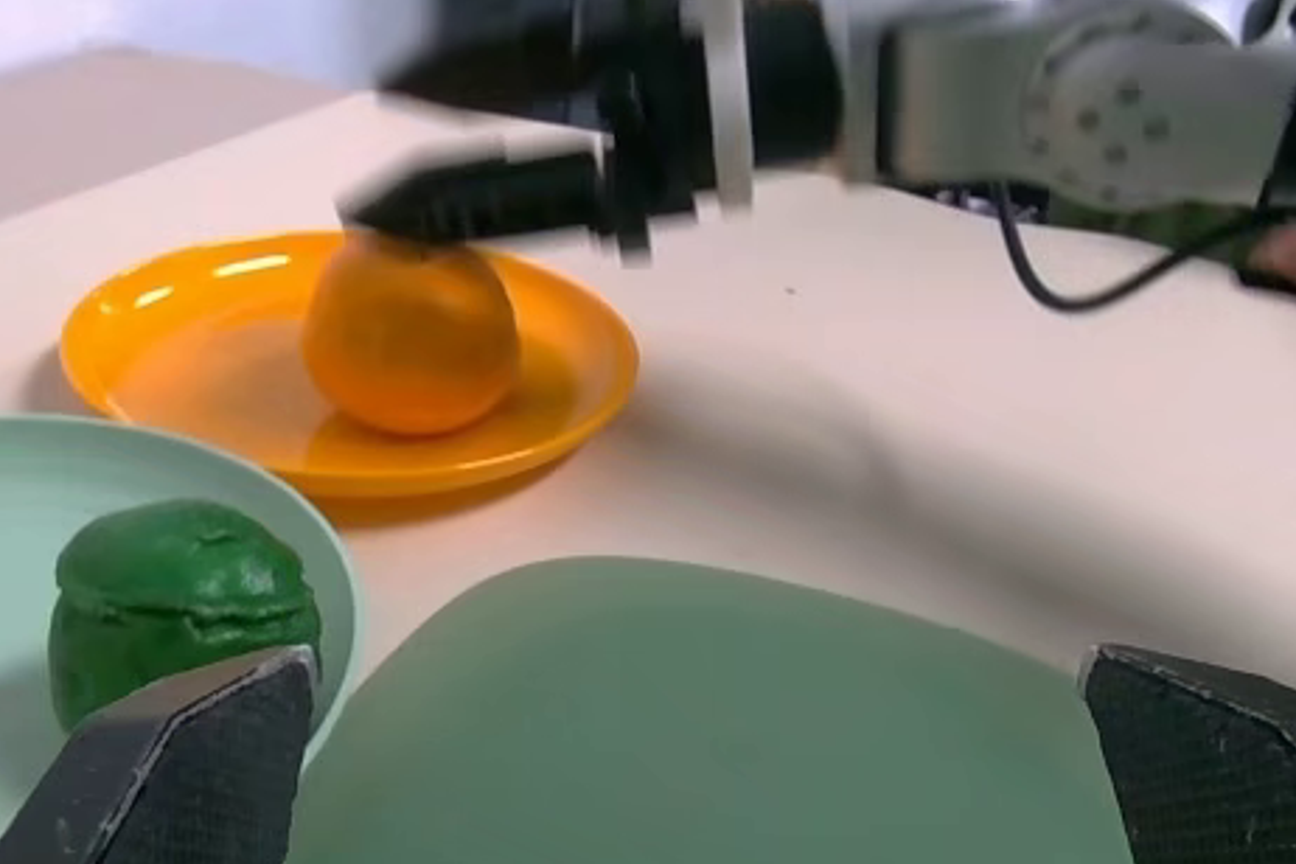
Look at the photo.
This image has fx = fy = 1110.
When handing tools across in bottom-to-top image order, which of the bumpy green ball or the orange at x=410, y=332 passes over first?
Answer: The bumpy green ball
Suppose a leash fixed at the camera lets a toy go as far as the orange at x=410, y=332 at most. Could the toy get to the bumpy green ball?
Answer: Yes
If the bumpy green ball and the orange at x=410, y=332 traded places, would the orange at x=410, y=332 end up to the left or right of the bumpy green ball?
Answer: Left
If you covered the half of the photo that doesn't show the bumpy green ball, which half would stay visible, right or left?
Answer: Left
If a lamp at the camera lit two equally pale objects, which would get more light, the bumpy green ball or the orange at x=410, y=332?
Answer: The bumpy green ball
